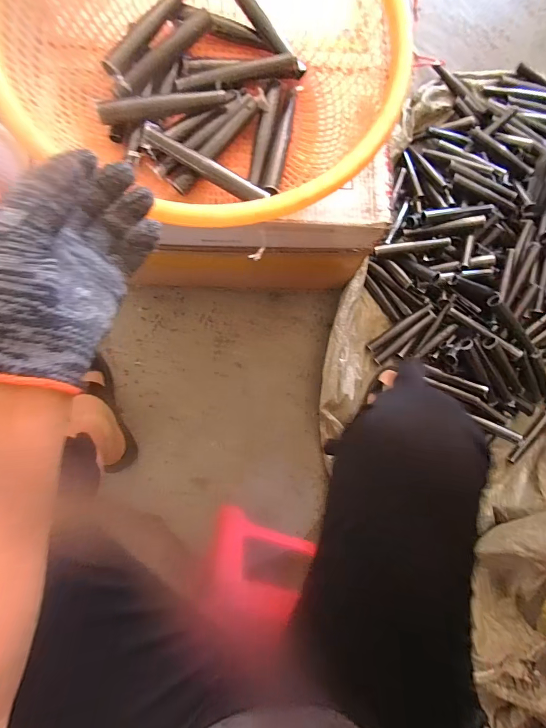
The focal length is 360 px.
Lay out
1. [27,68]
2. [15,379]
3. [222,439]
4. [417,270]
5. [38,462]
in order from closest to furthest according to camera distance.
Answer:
1. [15,379]
2. [38,462]
3. [27,68]
4. [417,270]
5. [222,439]

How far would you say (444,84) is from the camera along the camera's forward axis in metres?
0.744

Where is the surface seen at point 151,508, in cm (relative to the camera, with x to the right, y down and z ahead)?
(-21.7, 25.6, 69.9)

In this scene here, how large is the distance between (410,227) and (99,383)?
65.4 cm

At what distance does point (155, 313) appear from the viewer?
72.9 centimetres

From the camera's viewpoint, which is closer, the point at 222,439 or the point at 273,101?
the point at 273,101

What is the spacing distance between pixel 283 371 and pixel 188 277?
266mm

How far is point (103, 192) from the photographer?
25.0cm

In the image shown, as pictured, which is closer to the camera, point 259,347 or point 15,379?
point 15,379

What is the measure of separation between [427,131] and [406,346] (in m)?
0.464

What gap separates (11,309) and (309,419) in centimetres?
59.4

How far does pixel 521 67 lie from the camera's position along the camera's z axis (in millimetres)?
737

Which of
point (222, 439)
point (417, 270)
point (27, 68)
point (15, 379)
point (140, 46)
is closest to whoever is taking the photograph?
point (15, 379)

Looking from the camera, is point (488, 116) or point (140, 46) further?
point (488, 116)

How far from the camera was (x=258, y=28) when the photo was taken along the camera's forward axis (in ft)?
1.371

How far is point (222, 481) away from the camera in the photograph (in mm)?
712

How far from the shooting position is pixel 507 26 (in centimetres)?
77.3

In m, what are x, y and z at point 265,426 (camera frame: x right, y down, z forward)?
(-0.010, 0.116, 0.720)

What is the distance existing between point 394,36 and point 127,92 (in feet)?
0.992

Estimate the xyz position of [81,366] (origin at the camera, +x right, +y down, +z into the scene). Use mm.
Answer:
(-112, -1, 221)

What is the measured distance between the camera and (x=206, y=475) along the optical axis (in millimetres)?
715

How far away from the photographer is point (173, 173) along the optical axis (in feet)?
1.405

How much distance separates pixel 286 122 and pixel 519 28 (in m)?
0.837
